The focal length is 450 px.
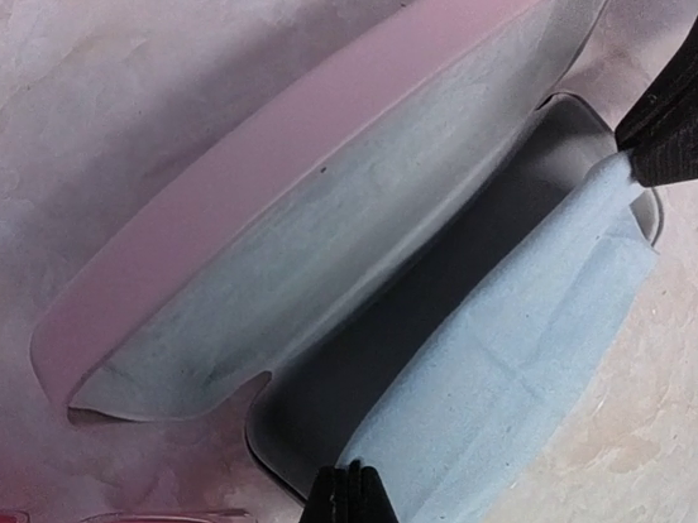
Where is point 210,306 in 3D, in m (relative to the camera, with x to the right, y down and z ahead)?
(-0.031, 0.010, 0.095)

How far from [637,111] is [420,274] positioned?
0.265 feet

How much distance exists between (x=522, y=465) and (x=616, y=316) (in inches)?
2.51

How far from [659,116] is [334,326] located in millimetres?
110

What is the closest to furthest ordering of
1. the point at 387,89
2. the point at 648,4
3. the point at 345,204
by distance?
the point at 387,89
the point at 345,204
the point at 648,4

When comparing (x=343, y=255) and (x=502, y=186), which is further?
(x=502, y=186)

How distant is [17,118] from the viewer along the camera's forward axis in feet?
0.43

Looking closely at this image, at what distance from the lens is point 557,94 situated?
14.1 cm

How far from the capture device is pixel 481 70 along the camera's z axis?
4.28 inches

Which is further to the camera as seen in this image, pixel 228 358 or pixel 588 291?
pixel 588 291

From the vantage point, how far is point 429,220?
0.451 ft

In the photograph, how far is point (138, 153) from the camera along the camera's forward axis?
0.14m

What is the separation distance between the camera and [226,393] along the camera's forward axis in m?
0.12

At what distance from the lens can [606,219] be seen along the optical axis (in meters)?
0.13

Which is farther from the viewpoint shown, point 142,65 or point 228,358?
point 142,65

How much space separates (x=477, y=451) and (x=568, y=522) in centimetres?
6.1

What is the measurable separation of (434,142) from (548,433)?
0.11 meters

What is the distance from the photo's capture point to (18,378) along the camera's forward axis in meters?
0.12

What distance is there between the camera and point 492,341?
128mm

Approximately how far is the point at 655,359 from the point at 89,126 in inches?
9.21

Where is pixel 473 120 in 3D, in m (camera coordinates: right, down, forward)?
(0.037, -0.042, 0.126)

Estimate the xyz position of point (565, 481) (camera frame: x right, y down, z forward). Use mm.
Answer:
(82, 83, 141)

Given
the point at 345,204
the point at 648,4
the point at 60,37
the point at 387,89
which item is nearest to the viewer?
the point at 387,89
